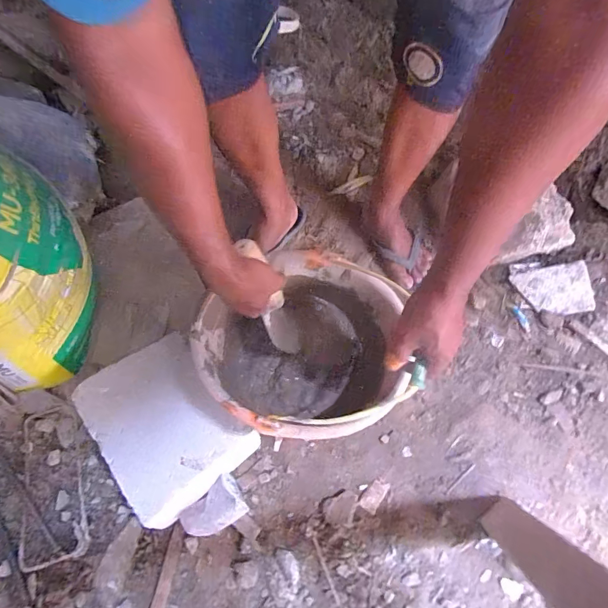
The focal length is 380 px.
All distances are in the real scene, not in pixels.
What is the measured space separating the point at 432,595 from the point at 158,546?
1.434ft

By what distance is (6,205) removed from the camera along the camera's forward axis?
529 mm

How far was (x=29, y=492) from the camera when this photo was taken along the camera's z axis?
0.635 meters

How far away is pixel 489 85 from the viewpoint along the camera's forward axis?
0.909 feet

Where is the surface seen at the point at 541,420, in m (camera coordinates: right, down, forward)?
(0.434, 0.212, 0.698)

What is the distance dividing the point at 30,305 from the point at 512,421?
0.828m

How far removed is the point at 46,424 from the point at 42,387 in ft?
0.227

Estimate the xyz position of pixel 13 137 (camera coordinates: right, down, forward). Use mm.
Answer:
(-663, -380, 872)

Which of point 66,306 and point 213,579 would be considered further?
point 66,306

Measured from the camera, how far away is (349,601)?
57.6cm

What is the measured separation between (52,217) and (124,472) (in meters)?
0.423

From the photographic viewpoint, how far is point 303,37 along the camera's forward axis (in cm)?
119.5

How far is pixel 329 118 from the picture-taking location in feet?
3.805

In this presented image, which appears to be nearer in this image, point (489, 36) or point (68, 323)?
point (489, 36)

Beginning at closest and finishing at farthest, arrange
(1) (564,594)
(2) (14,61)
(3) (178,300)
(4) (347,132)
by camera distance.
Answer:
(1) (564,594)
(3) (178,300)
(4) (347,132)
(2) (14,61)

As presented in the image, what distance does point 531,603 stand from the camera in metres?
0.553

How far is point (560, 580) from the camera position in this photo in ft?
1.152

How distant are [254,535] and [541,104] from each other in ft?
2.203

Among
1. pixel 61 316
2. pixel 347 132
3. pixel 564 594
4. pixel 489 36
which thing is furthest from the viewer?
pixel 347 132

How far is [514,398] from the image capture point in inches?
28.49

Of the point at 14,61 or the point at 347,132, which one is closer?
the point at 347,132

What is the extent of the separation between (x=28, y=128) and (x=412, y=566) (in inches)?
47.59

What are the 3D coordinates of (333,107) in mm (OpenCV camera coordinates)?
(91, -598, 1163)
